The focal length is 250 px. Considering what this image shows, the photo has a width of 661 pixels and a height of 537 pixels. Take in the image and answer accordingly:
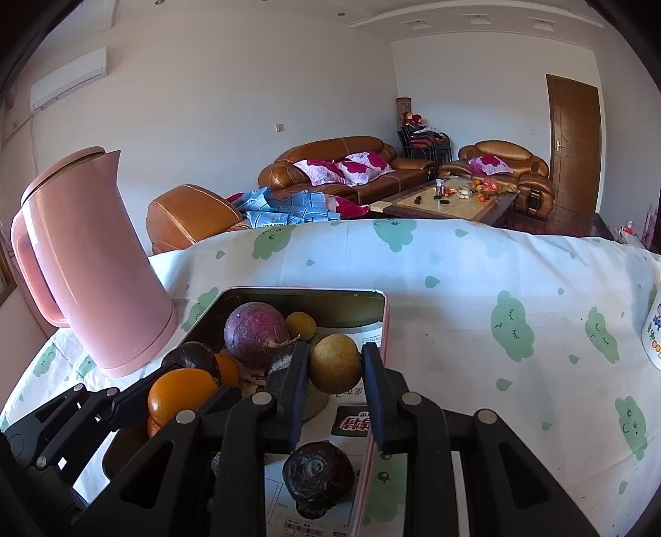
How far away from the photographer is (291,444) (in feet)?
0.219

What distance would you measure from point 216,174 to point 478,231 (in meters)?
2.469

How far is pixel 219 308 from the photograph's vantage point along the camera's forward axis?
0.706 ft

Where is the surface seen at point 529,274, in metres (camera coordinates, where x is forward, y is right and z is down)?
(0.195, 0.192, -0.010)

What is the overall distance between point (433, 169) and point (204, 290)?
350.5 centimetres

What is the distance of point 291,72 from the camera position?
2140mm

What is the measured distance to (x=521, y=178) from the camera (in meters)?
2.269

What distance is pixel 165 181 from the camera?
5.778 feet

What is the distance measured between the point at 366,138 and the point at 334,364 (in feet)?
11.606

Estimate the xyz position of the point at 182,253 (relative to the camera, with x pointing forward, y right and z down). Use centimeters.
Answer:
(31.3, -21.4, -4.4)

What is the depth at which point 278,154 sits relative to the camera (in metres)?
2.470

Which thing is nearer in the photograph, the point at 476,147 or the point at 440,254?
the point at 440,254

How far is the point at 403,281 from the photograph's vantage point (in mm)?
231

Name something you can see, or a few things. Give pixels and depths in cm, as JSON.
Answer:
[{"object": "sofa", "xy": [331, 165], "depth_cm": 226.0}]

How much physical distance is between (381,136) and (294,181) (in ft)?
6.959

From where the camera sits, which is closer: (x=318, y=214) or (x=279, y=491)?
(x=279, y=491)

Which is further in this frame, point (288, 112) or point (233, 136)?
point (288, 112)

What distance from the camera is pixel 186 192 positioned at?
1.092 metres
